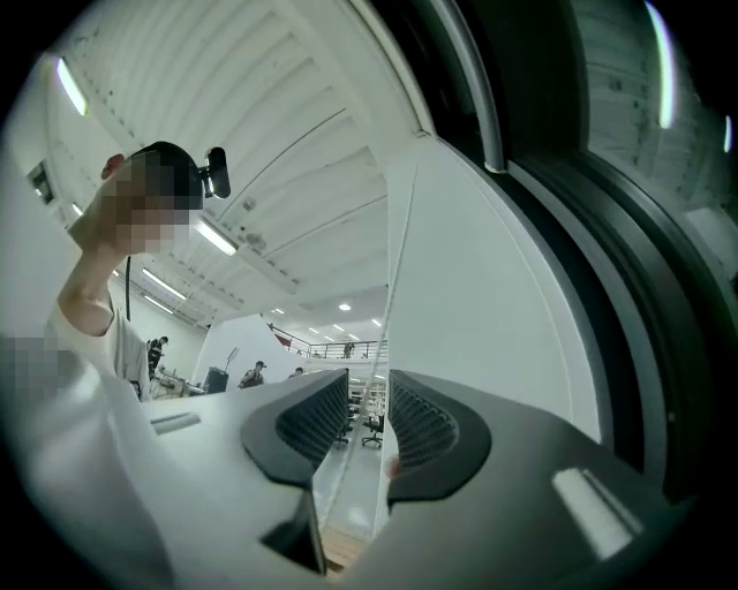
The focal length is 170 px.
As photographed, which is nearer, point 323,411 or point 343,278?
point 323,411

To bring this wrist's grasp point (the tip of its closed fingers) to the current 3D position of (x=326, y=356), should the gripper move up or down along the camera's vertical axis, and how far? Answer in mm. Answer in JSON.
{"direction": "down", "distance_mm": 2188}

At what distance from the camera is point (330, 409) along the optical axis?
0.08 meters

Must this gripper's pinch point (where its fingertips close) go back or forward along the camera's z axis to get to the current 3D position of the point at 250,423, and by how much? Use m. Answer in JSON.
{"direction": "back", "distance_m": 0.061}

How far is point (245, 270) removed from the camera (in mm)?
2162

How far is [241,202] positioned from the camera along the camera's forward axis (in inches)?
52.45

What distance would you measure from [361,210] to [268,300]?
2131mm

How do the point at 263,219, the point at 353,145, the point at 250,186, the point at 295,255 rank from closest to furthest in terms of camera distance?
the point at 353,145, the point at 250,186, the point at 263,219, the point at 295,255

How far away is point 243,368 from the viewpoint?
12.065 ft

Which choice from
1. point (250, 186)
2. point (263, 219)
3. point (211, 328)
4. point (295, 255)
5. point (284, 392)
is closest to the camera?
point (284, 392)

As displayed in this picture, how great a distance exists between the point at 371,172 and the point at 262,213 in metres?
1.10

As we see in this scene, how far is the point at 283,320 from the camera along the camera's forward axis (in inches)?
202.21

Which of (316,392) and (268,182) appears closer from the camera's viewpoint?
(316,392)

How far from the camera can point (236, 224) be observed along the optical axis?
1541 mm

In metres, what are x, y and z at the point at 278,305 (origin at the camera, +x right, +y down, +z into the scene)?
(-1.420, 0.255, 2.534)

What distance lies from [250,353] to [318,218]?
14.106 feet

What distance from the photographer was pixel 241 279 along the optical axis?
2385 mm

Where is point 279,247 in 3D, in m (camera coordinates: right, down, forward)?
(-1.012, -0.480, 1.809)

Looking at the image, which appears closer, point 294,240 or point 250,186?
point 250,186

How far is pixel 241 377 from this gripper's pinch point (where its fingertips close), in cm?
521.2

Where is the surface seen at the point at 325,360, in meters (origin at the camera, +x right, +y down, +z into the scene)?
(-1.444, 2.342, 5.445)

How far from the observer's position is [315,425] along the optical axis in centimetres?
7.0

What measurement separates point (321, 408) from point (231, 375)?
515.2cm

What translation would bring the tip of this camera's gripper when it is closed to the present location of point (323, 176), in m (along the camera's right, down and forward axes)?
(-0.342, -0.914, 1.062)

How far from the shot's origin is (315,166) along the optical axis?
1099 millimetres

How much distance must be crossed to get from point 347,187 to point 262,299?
2361 millimetres

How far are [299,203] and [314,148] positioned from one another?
500 millimetres
